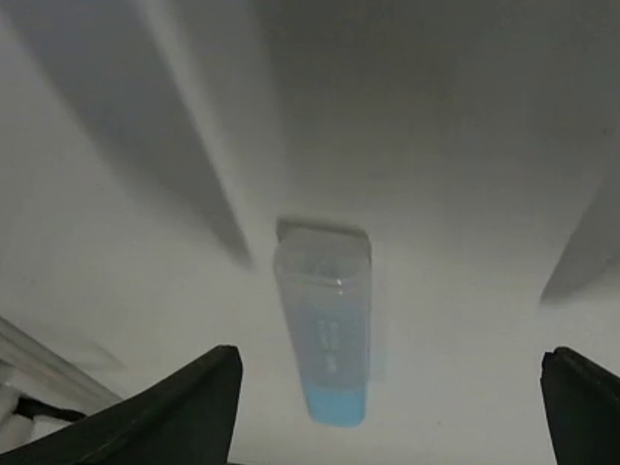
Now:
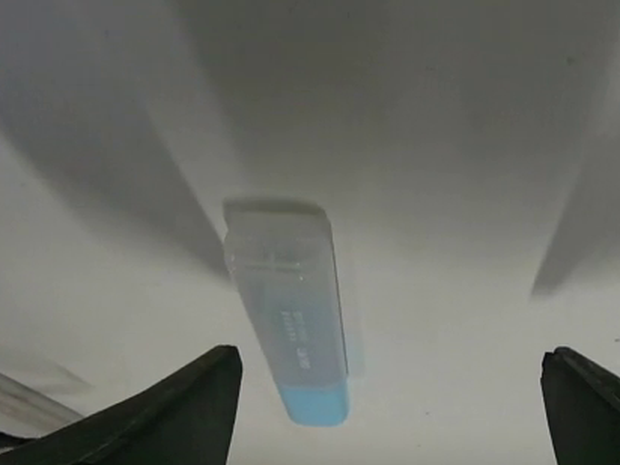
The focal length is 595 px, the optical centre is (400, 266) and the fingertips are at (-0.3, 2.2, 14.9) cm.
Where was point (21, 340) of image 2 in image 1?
[68, 318]
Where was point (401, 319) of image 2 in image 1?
[422, 330]
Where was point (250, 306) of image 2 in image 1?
[290, 313]
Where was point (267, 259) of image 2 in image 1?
[311, 273]
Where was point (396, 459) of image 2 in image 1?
[404, 462]
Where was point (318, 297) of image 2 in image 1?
[353, 311]
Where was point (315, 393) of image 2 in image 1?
[337, 395]
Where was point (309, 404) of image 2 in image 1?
[330, 404]
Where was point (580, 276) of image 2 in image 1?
[590, 293]
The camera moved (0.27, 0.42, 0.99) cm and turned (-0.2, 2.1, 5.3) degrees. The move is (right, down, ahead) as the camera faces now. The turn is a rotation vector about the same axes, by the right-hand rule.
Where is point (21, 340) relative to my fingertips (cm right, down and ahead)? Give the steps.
In image 1: (68, 318)
Lens distortion: small
Corrected for the turn = (68, 318) rotated by (0.2, -2.1, -5.3) degrees = (45, 349)
Parallax in x = 45 - 21 = 24 px
Pixels from centre = 45 - 400 = -355 px
Depth = (focal length * move right - pixels from centre * move ahead) / parallax = (595 * 0.27 - (-355) * 0.99) / 24 = (160.65 - (-351.45)) / 24 = 512.1 / 24 = 21.3 cm
Right of the camera: about -13.8 cm
Down from the camera: about 2.7 cm
Offset = (right, down, depth) - fingertips = (-13.8, 2.7, 21.3) - (-0.3, 2.2, 14.9) = (-13.5, 0.5, 6.4) cm
Between the fingers? no
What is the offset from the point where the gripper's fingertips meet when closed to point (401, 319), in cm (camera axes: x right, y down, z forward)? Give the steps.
In image 1: (422, 330)
Lens distortion: small
Corrected for the turn = (422, 330) rotated by (0.2, -2.1, -5.3) degrees = (406, 327)
Parallax in y = 327 - 319 = 8 px, too small to triangulate
Depth: about 17.7 cm
Right of the camera = (x - centre x) * depth / focal length = (401 - 400) * 17.7 / 595 = 0.0 cm
Down from the camera = (y - centre y) * depth / focal length = (319 - 266) * 17.7 / 595 = 1.6 cm
Offset = (right, down, depth) - fingertips = (0.0, 1.6, 17.7) - (-0.3, 2.2, 14.9) = (0.3, -0.6, 2.8) cm
Between the fingers? no
